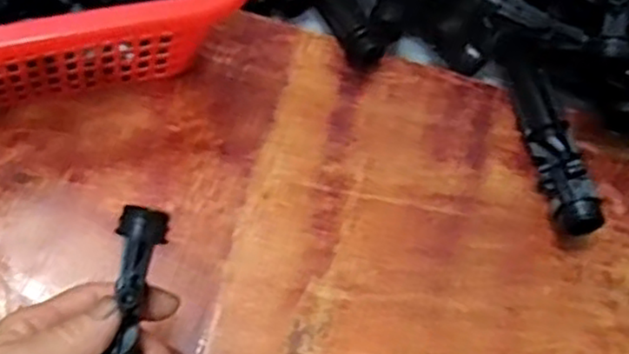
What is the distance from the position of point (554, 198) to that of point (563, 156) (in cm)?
2.6

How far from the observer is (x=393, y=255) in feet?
1.333

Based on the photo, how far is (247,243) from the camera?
39.0 centimetres

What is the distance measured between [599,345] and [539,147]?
0.404 ft

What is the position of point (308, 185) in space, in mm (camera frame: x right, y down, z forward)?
(-4, 5, 415)

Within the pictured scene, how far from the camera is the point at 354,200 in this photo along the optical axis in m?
0.418

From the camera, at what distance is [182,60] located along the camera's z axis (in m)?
0.412

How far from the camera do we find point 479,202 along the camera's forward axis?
1.431 ft

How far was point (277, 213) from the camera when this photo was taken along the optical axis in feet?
1.320

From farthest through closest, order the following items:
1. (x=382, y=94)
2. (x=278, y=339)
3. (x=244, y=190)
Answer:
(x=382, y=94) → (x=244, y=190) → (x=278, y=339)

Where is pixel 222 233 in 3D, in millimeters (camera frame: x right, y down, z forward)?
(-53, 32, 390)

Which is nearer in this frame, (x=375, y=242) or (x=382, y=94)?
(x=375, y=242)

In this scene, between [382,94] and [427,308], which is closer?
[427,308]

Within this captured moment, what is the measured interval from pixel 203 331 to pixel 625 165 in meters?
0.289

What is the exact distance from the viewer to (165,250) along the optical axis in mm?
377

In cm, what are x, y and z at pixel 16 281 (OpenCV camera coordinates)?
(-16.2, 5.6, 35.1)

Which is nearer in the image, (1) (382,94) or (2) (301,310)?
(2) (301,310)

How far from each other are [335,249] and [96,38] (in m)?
0.176

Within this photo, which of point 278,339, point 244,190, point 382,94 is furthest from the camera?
point 382,94

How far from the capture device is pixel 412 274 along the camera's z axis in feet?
1.322

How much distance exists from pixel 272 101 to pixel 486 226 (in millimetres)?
150

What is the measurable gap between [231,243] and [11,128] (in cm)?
15.2

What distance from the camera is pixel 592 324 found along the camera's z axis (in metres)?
0.411
